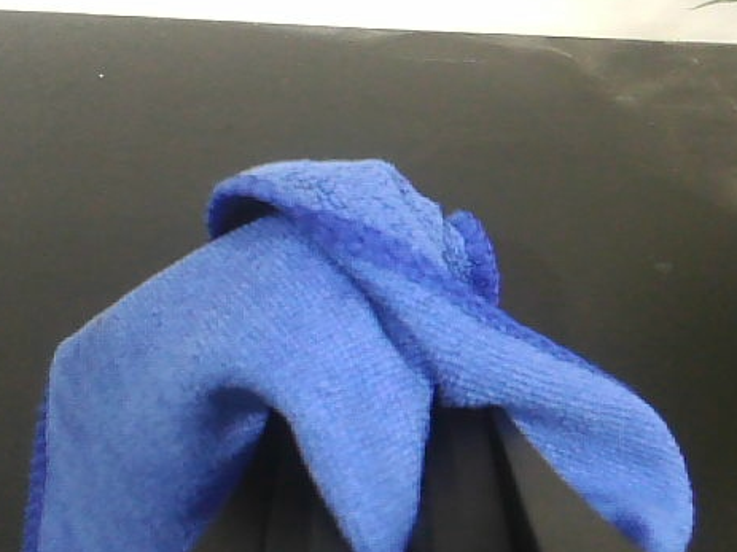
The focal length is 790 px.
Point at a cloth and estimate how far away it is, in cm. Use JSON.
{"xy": [335, 309], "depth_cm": 10.6}
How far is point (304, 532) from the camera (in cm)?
8.8
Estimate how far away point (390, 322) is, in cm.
10.7
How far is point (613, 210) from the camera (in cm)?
59.3
